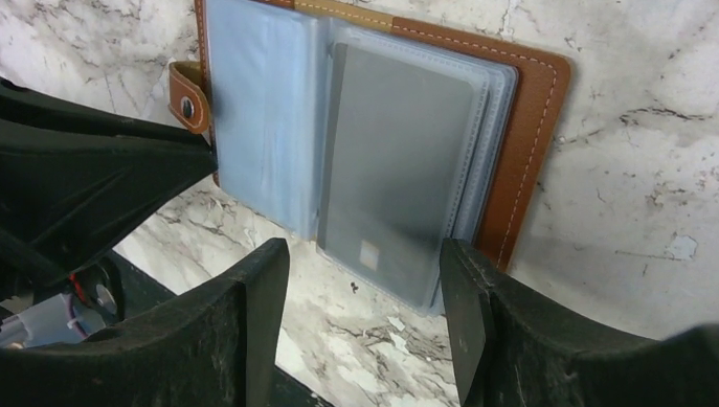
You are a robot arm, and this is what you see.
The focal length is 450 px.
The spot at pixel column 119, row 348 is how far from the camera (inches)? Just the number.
2.5
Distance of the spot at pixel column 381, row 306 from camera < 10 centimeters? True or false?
False.
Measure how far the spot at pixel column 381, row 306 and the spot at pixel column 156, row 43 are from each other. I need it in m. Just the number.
0.174
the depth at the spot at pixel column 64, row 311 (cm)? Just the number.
52.4
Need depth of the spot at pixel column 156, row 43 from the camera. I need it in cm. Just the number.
23.5
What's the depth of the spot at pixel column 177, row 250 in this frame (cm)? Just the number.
30.9
